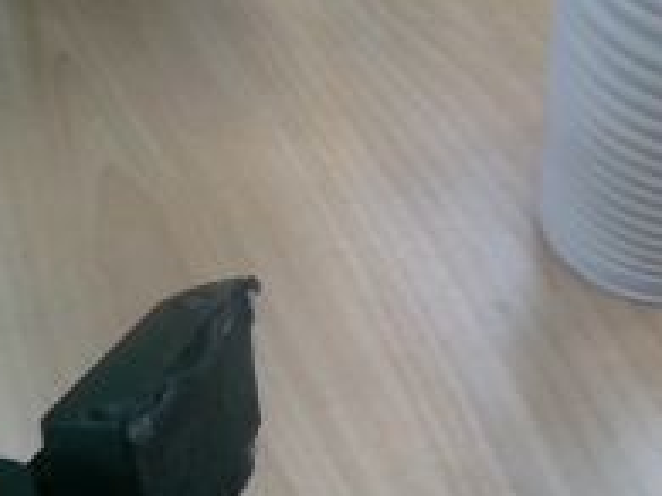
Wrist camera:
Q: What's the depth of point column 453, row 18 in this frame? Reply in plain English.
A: Point column 453, row 18 has a depth from the camera of 255 millimetres.
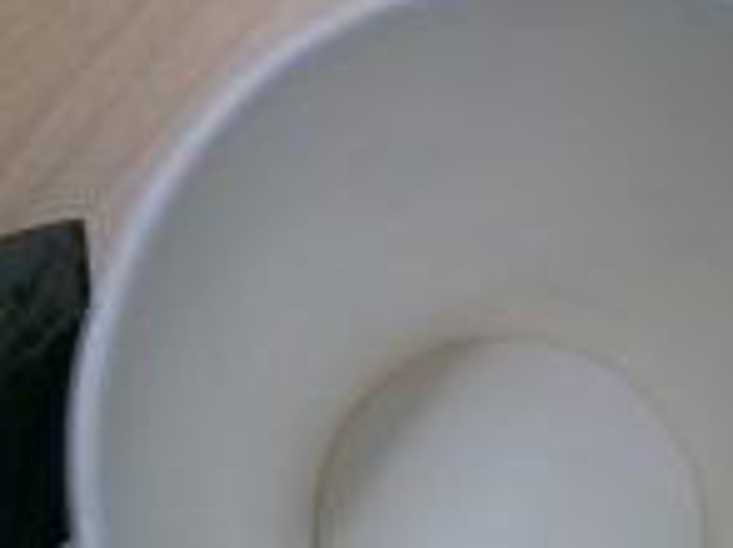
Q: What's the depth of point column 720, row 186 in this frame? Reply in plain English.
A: Point column 720, row 186 has a depth from the camera of 99 millimetres.
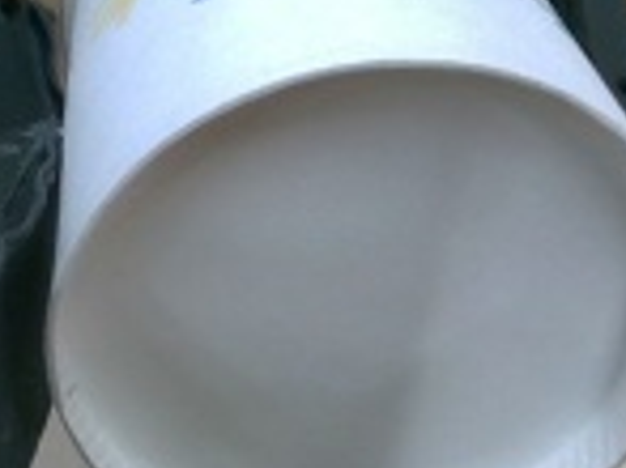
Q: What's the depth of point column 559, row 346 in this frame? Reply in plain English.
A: Point column 559, row 346 has a depth from the camera of 81 millimetres.
